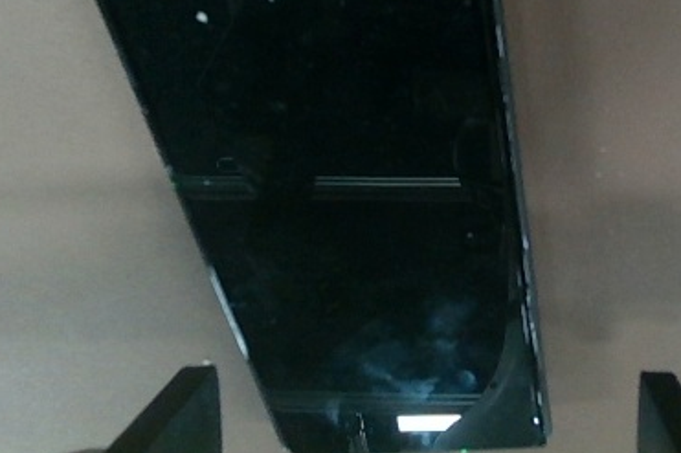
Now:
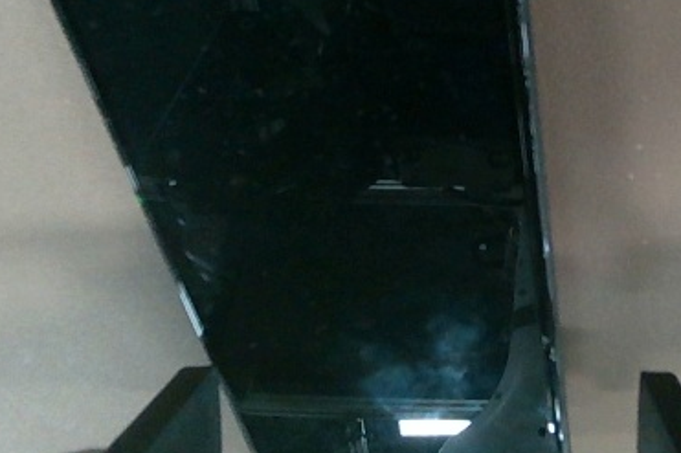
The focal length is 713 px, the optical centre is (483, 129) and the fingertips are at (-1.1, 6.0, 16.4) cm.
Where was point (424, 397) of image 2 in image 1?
[421, 366]
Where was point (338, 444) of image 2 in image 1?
[347, 405]
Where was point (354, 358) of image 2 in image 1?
[360, 332]
